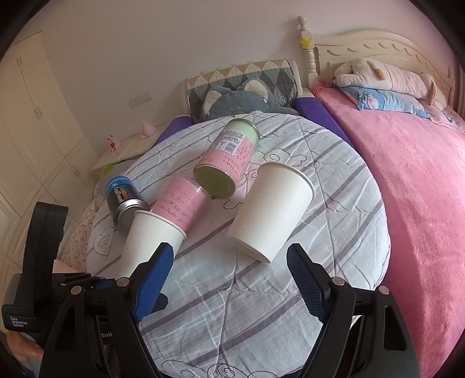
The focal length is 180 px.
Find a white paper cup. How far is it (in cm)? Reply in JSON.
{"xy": [281, 193], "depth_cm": 16.5}
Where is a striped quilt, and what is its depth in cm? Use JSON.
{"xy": [236, 317], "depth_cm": 15.0}
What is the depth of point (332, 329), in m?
0.044
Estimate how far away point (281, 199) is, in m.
0.164
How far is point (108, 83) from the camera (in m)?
1.065
